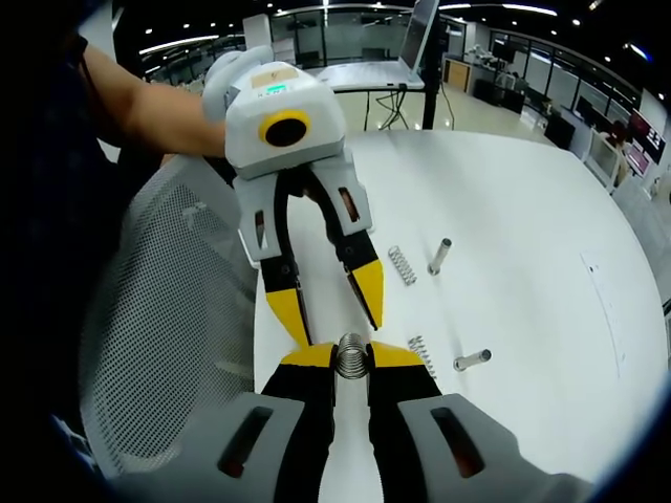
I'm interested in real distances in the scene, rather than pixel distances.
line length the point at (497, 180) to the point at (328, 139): 42.4 centimetres
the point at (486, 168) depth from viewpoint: 39.9 centimetres
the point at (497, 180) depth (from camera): 37.1 centimetres
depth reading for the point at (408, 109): 243.3 centimetres
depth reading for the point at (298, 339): 13.8 centimetres
